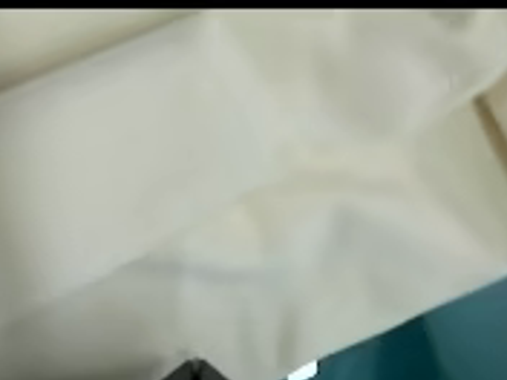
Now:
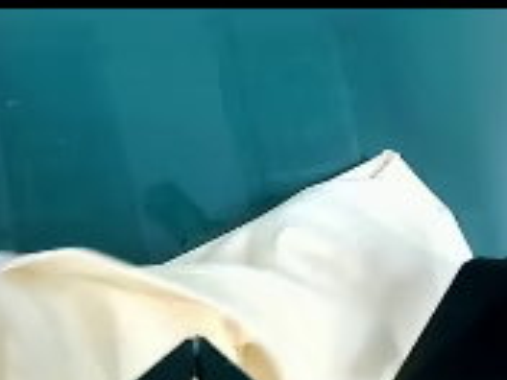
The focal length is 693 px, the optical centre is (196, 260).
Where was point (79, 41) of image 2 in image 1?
out of view
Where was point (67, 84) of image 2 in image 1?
out of view
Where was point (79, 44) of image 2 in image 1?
out of view
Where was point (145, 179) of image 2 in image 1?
out of view
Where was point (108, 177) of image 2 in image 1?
out of view
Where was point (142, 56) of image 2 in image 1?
out of view
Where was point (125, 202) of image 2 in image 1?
out of view
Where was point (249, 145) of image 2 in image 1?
out of view
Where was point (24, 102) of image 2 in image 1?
out of view
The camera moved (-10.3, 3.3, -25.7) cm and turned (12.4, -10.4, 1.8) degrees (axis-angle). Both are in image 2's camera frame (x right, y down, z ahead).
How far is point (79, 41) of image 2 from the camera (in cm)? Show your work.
Same point in image 1: out of view, so can't triangulate
Depth ≈ 39.6 cm
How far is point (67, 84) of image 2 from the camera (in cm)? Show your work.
Same point in image 1: out of view, so can't triangulate
Depth ≈ 38.7 cm
